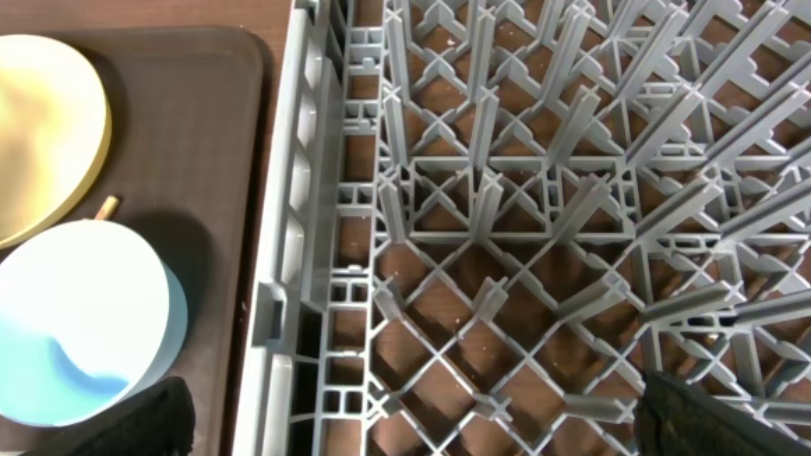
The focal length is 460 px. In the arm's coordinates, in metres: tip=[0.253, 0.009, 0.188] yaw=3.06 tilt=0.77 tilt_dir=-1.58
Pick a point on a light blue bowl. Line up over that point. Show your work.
Light blue bowl: pixel (78, 325)
Going straight down, the gripper lands at: (428, 409)
Offset right in the image ≈ -0.233 m
Offset up in the image ≈ 0.049 m
Image right, in the arm's axes = (cos(yaw), sin(yaw)) = (cos(3.06), sin(3.06)) = (-0.997, 0.082)
Image up, in the arm's axes = (-sin(yaw), cos(yaw)) = (-0.082, -0.997)
Move = offset right × image right + offset up × image up = -0.233 × (-0.997, 0.082) + 0.049 × (-0.082, -0.997) = (0.228, -0.068) m
New position = tip + move = (0.253, 0.009) + (0.228, -0.068) = (0.481, -0.059) m
Length of the move = √(0.228² + (-0.068)²) = 0.238 m
Lined up to begin with (within 0.02 m)? 0.238 ≥ 0.02, so no
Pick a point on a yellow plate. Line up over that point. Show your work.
Yellow plate: pixel (38, 113)
Going straight down, the gripper lands at: (428, 409)
Offset right in the image ≈ -0.307 m
Offset up in the image ≈ 0.216 m
Image right, in the arm's axes = (cos(yaw), sin(yaw)) = (cos(3.06), sin(3.06)) = (-0.997, 0.082)
Image up, in the arm's axes = (-sin(yaw), cos(yaw)) = (-0.082, -0.997)
Move = offset right × image right + offset up × image up = -0.307 × (-0.997, 0.082) + 0.216 × (-0.082, -0.997) = (0.288, -0.241) m
New position = tip + move = (0.253, 0.009) + (0.288, -0.241) = (0.541, -0.232) m
Length of the move = √(0.288² + (-0.241)²) = 0.376 m
Lined up to begin with (within 0.02 m)? 0.376 ≥ 0.02, so no
